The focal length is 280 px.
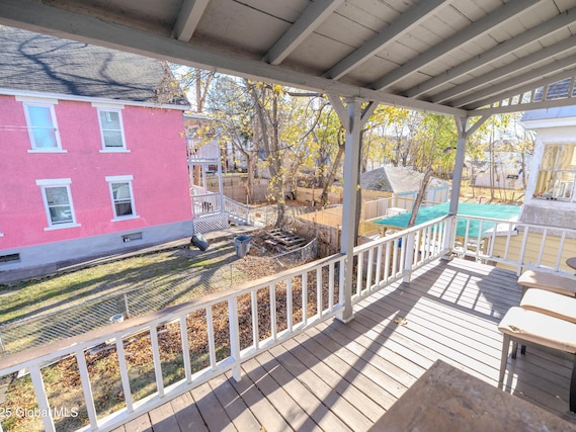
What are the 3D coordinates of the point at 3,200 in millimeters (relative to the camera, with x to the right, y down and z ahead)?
(-7730, -412, 7902)

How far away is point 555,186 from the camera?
227 inches

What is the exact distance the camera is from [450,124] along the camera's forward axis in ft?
20.2

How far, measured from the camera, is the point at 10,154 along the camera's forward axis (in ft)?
25.4

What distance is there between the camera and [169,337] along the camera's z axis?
16.3 feet

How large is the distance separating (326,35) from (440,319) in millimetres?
3131

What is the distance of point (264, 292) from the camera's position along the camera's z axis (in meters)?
6.71

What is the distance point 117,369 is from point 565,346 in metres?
5.22

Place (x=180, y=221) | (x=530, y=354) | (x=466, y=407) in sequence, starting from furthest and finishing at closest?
(x=180, y=221)
(x=530, y=354)
(x=466, y=407)

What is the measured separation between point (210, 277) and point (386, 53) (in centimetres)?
620

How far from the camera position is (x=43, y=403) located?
1.60m

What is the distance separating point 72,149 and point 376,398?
395 inches

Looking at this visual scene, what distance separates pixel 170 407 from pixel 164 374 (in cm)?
220

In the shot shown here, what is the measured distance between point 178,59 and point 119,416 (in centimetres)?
234

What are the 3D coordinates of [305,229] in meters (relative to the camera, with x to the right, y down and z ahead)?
(0.61, 0.45, 9.53)

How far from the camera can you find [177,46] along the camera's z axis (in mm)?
1603

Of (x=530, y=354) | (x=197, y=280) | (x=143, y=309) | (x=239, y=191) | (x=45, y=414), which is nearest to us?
(x=45, y=414)

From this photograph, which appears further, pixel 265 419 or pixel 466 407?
pixel 265 419

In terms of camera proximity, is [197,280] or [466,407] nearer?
[466,407]

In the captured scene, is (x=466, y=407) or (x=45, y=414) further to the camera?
(x=45, y=414)

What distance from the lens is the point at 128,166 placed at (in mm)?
9384

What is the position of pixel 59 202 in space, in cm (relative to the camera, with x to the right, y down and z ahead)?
(-684, -39, 863)

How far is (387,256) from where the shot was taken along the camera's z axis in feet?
11.5
